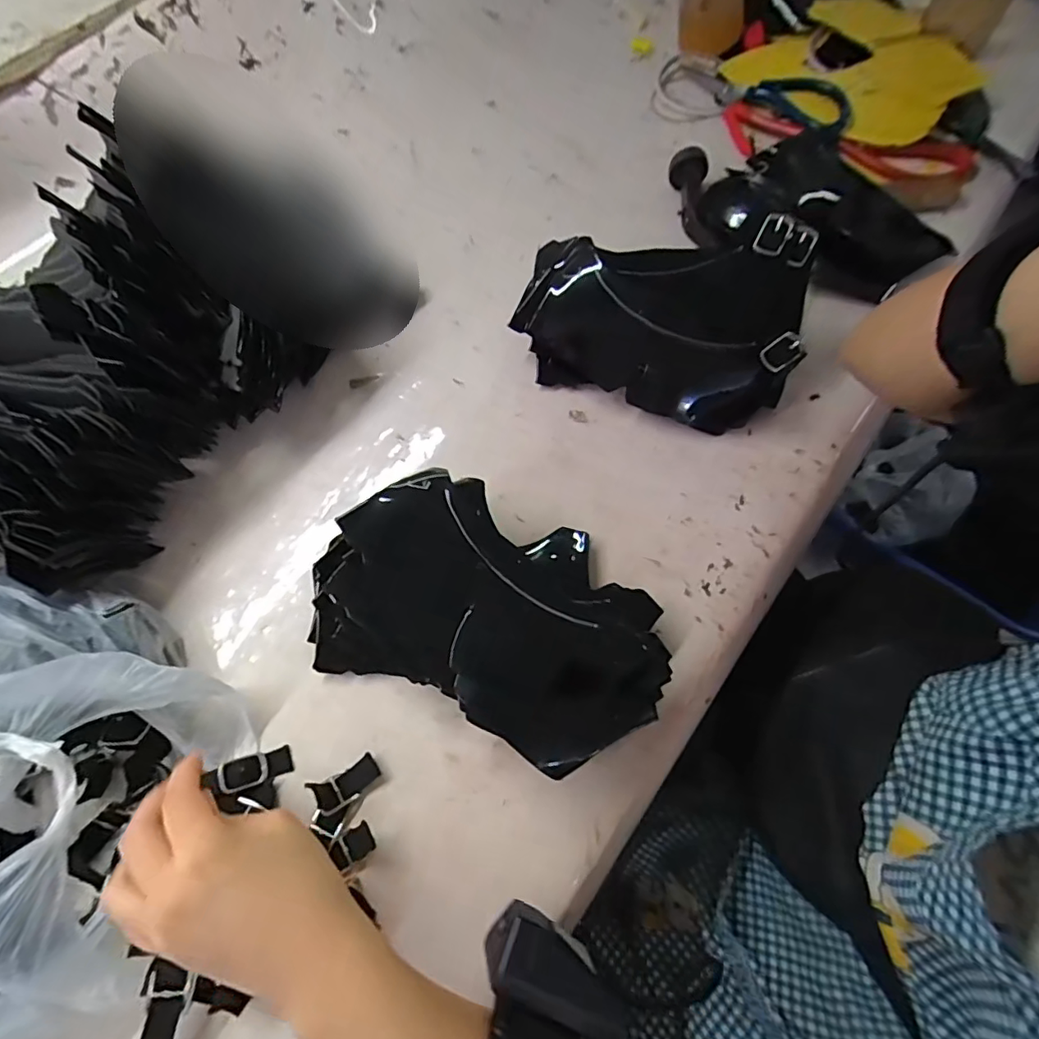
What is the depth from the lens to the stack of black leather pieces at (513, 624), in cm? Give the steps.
Opposite edges: (330, 543), (663, 697)
Physical size across the line of sight ≈ 22.5 cm
Size in pixels = √((663 - 330)² + (697 - 543)²) = 367 px
Focal length ≈ 530 px
Distance from the camera = focal length · physical size / size in pixels = 530 · 22.5 / 367 = 32.5 cm
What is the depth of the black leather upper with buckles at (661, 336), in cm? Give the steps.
Opposite edges: (508, 324), (802, 323)
Physical size across the line of sight ≈ 22.1 cm
Size in pixels = √((802 - 508)² + (324 - 323)²) = 294 px
Distance from the camera = focal length · physical size / size in pixels = 530 · 22.1 / 294 = 39.8 cm
